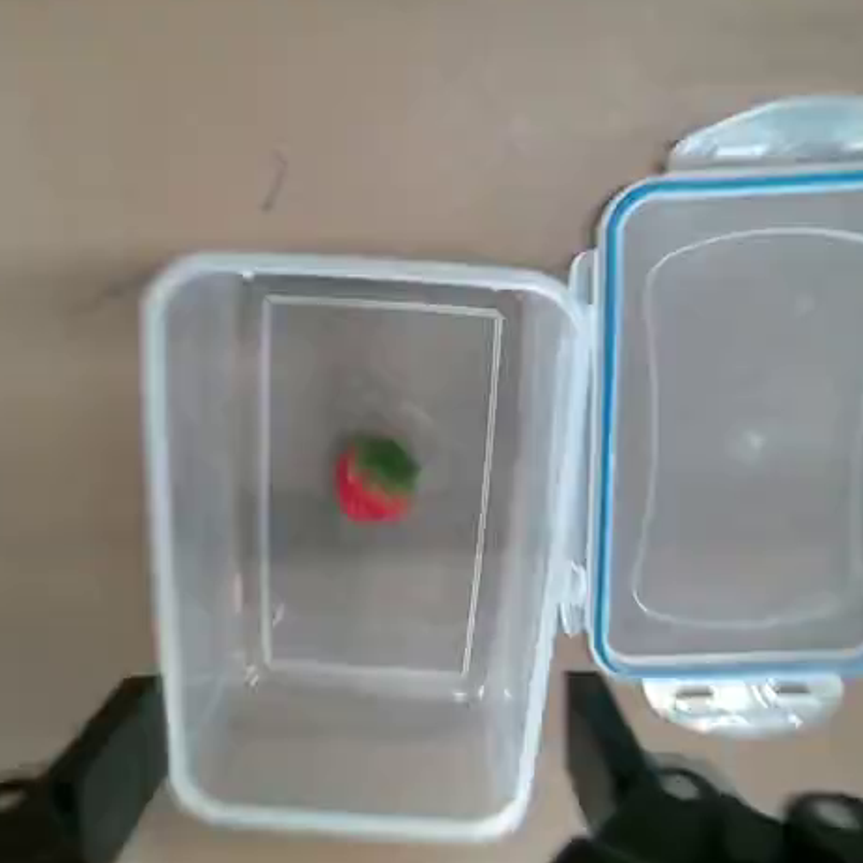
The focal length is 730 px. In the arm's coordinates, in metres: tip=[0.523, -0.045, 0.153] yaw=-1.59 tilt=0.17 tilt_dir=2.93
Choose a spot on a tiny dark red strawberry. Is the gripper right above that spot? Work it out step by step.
Tiny dark red strawberry: at (372, 477)
Where the gripper would land: (399, 475)
Offset right in the image ≈ -0.010 m
Offset up in the image ≈ 0.000 m
Image right, in the arm's axes = (cos(yaw), sin(yaw)) = (cos(-1.59), sin(-1.59)) = (-0.019, -1.000)
Image up, in the arm's axes = (-sin(yaw), cos(yaw)) = (1.000, -0.019)
Move = offset right × image right + offset up × image up = -0.010 × (-0.019, -1.000) + 0.000 × (1.000, -0.019) = (0.000, 0.010) m
Goal = tip + move = (0.523, -0.045) + (0.000, 0.010) = (0.523, -0.035) m
Distance to move = √(0.000² + 0.010²) = 0.010 m
Lined up (within 0.02 m)? 0.010 < 0.02, so yes
